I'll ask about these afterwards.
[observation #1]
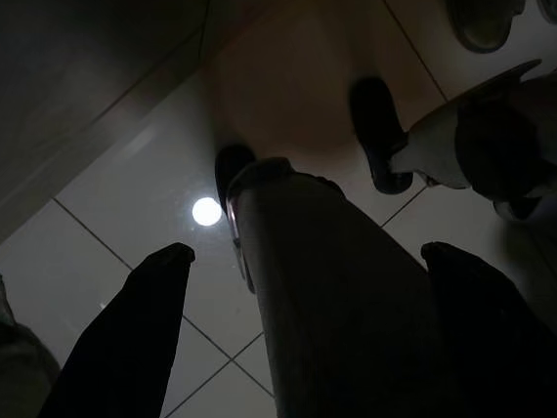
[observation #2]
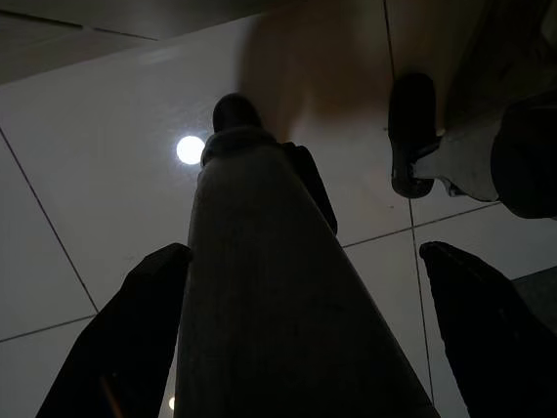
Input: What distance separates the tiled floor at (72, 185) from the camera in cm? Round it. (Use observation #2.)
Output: 59 cm
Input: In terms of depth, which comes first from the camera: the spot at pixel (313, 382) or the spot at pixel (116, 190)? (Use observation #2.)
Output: the spot at pixel (313, 382)
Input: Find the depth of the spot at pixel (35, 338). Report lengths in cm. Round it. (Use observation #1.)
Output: 60 cm
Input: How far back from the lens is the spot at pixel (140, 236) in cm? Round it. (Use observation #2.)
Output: 63 cm
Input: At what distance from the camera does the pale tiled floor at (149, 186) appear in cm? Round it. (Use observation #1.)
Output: 59 cm
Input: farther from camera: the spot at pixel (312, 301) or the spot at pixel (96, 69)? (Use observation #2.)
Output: the spot at pixel (96, 69)
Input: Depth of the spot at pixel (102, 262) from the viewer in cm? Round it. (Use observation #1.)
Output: 60 cm
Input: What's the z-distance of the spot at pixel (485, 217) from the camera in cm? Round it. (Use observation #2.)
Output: 64 cm
